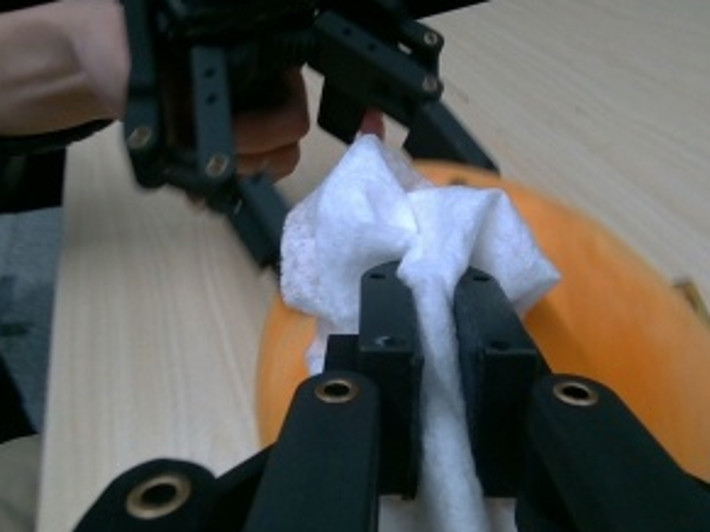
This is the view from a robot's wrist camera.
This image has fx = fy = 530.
Relative to the camera, the spot at (x=45, y=225) sits at a depth of 1.53 meters.
The distance between the lens and the crumpled white wipe at (x=403, y=230) is 0.10 meters.
Looking through the camera, the spot at (x=69, y=62) is about 0.24 meters away.
As far as I can tell, the spot at (x=662, y=125) is 0.33 meters from the camera.
